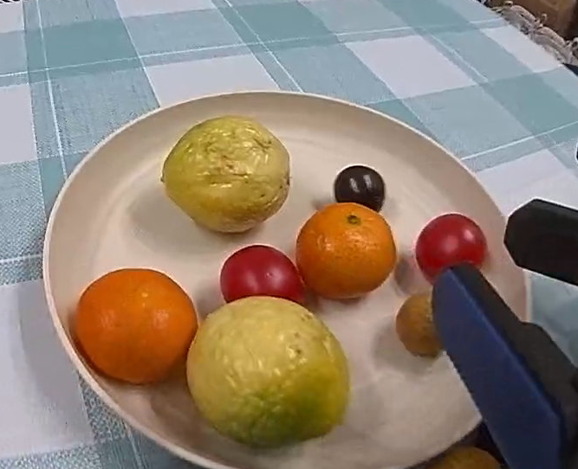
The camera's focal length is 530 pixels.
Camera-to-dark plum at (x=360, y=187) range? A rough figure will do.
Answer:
It's about 29 centimeters away.
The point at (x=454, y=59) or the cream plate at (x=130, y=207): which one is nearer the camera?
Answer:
The cream plate at (x=130, y=207) is the nearer one.
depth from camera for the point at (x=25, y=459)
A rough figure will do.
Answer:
19 centimeters from the camera.
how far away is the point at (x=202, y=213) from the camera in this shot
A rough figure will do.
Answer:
Roughly 25 centimeters.
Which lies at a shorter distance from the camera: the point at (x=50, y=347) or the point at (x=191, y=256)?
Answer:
I'd say the point at (x=50, y=347).
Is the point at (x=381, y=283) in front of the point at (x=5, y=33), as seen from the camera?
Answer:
Yes
